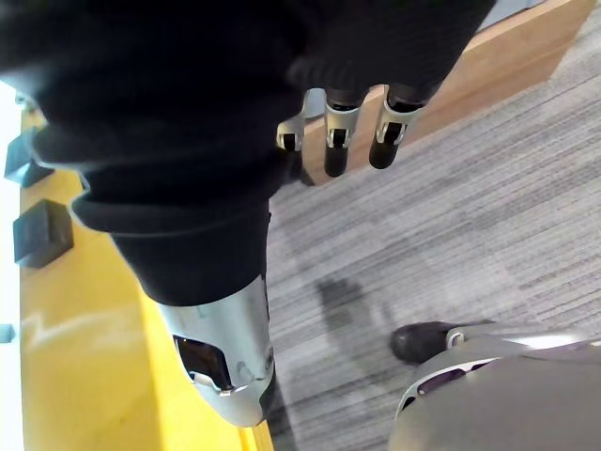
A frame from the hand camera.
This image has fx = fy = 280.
Prompt: I'd like the distance from the camera to the spot at pixel (372, 389).
Response: 21.4 inches.

Prompt: Is the spot at pixel (561, 272) at less than 30 inches from the camera? Reply YES or NO.
Response: YES.

Prompt: Let me know whether the spot at pixel (489, 281) is farther from the camera than 33 inches. Reply YES or NO.
Response: NO.

